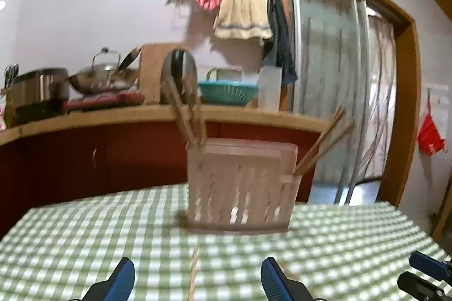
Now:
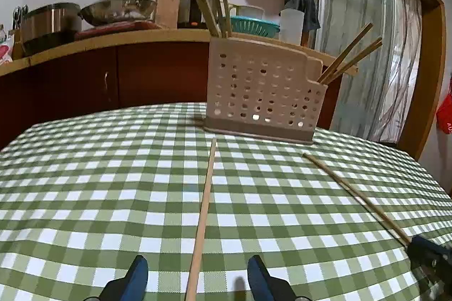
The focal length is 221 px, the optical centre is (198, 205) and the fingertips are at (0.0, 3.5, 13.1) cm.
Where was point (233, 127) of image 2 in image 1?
[213, 228]
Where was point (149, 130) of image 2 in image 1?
[138, 235]
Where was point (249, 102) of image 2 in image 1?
[226, 206]
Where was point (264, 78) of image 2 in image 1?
[240, 182]
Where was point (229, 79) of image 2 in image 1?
[206, 187]
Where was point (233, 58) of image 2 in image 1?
[209, 167]
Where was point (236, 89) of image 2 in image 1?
[214, 196]
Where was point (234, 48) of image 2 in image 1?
[210, 158]
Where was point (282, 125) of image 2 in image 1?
[258, 222]
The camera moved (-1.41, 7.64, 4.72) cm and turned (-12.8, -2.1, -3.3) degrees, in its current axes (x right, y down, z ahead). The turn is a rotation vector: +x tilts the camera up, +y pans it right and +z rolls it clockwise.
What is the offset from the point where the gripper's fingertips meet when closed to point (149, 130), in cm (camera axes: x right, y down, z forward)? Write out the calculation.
In image 1: (138, 235)
Lens distortion: too large to triangulate
Estimated depth: about 31.5 cm
Right of the camera: about -7.3 cm
Down from the camera: about -11.4 cm
Offset = (right, down, depth) - fingertips = (-7.3, -11.4, 31.5) - (0.0, 3.5, 13.1) = (-7.3, -14.9, 18.4) cm
Between the fingers? no
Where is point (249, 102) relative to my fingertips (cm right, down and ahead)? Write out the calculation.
In image 1: (226, 206)
Lens distortion: too large to triangulate
Estimated depth: about 28.4 cm
Right of the camera: about 7.2 cm
Down from the camera: about -14.6 cm
Offset = (right, down, depth) - fingertips = (7.2, -14.6, 28.4) - (0.0, 3.5, 13.1) = (7.2, -18.1, 15.3) cm
Between the fingers? no
